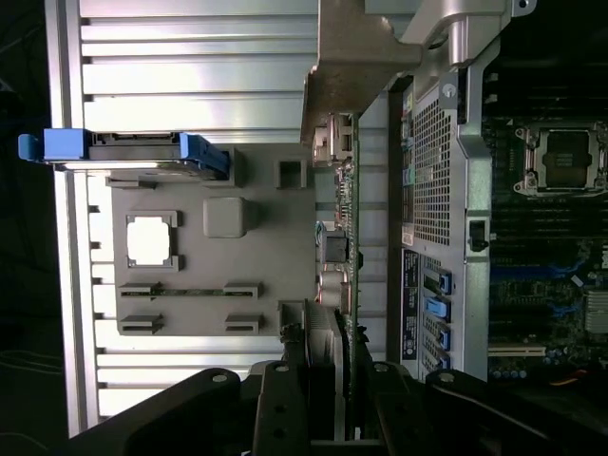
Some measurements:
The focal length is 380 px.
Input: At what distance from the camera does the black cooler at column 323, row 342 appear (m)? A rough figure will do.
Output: 0.13
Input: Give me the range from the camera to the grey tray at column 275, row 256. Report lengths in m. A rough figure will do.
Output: 0.40
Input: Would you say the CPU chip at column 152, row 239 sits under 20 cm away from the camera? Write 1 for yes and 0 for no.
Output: 0
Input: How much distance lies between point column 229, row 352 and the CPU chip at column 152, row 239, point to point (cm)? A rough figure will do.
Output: 15
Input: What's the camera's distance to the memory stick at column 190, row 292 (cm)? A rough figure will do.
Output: 39
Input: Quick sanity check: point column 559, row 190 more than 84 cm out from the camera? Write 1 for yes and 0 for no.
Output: 0
